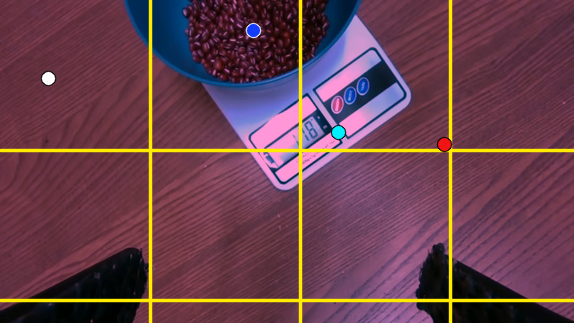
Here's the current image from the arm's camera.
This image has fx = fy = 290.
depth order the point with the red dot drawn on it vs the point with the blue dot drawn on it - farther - The point with the red dot drawn on it.
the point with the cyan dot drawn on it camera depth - 268 millimeters.
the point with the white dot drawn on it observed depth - 307 millimeters.
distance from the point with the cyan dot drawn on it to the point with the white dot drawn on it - 310 millimeters.
